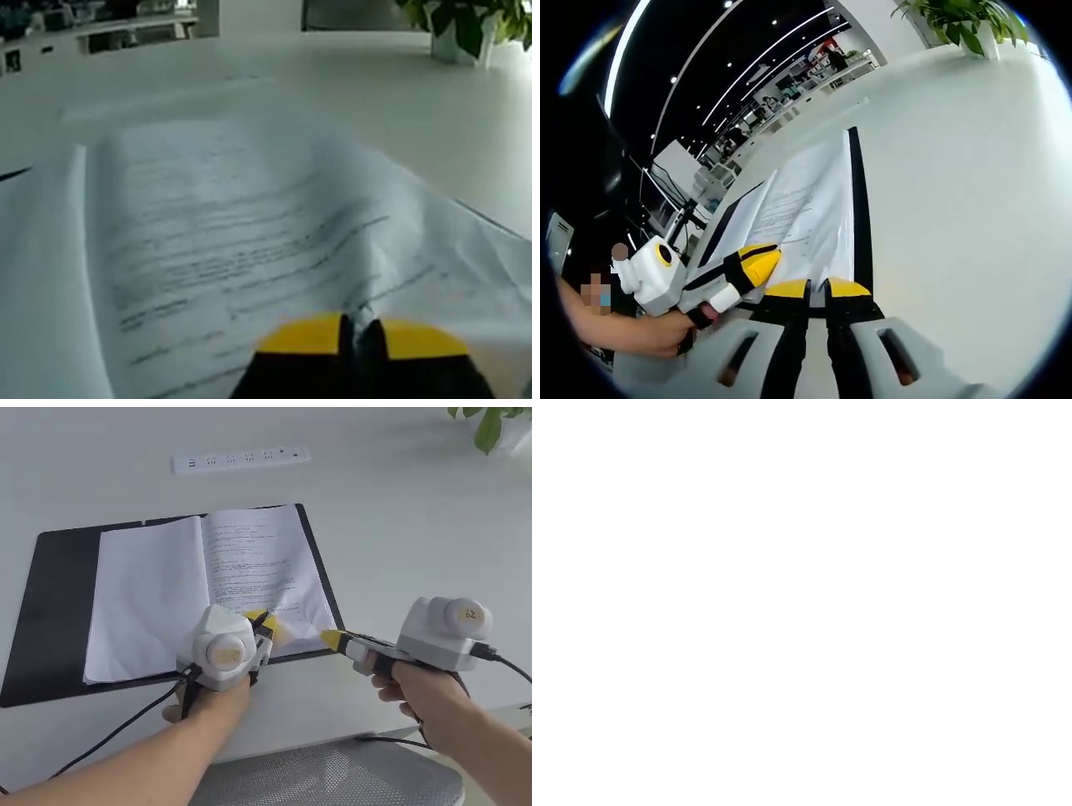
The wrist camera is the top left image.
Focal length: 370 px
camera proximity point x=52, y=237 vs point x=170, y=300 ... point x=170, y=300
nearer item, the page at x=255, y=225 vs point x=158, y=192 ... page at x=255, y=225
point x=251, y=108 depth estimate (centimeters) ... 37
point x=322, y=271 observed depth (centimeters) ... 15
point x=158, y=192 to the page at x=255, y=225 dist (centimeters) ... 6
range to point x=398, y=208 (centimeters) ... 18
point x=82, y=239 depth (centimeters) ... 17
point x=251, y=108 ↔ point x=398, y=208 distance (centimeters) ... 23
